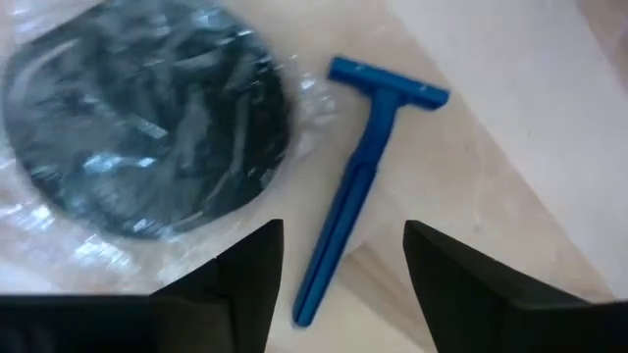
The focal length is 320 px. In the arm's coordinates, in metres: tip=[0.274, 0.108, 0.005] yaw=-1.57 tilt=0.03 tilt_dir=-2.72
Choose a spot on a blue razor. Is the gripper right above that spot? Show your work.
Blue razor: at (365, 176)
Going straight down, the gripper lands at: (342, 219)
Offset right in the image ≈ 0.007 m
Offset up in the image ≈ 0.017 m
Image right, in the arm's axes = (cos(yaw), sin(yaw)) = (cos(-1.57), sin(-1.57)) = (0.001, -1.000)
Image up, in the arm's axes = (-sin(yaw), cos(yaw)) = (1.000, 0.001)
Move = offset right * image right + offset up * image up = 0.007 * (0.001, -1.000) + 0.017 * (1.000, 0.001) = (0.017, -0.007) m
Goal = tip + move = (0.274, 0.108) + (0.017, -0.007) = (0.291, 0.101) m
Distance to move = sqrt(0.017^2 + (-0.007)^2) = 0.018 m
Lined up (within 0.02 m)? 0.018 < 0.02, so yes
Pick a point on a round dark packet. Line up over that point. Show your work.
Round dark packet: at (147, 124)
Going straight down, the gripper lands at: (342, 219)
Offset right in the image ≈ -0.068 m
Offset up in the image ≈ 0.034 m
Image right, in the arm's axes = (cos(yaw), sin(yaw)) = (cos(-1.57), sin(-1.57)) = (0.001, -1.000)
Image up, in the arm's axes = (-sin(yaw), cos(yaw)) = (1.000, 0.001)
Move = offset right * image right + offset up * image up = -0.068 * (0.001, -1.000) + 0.034 * (1.000, 0.001) = (0.034, 0.068) m
Goal = tip + move = (0.274, 0.108) + (0.034, 0.068) = (0.308, 0.176) m
Distance to move = sqrt(0.034^2 + 0.068^2) = 0.076 m
Lined up before the move (within 0.02 m)? 0.076 >= 0.02, so no
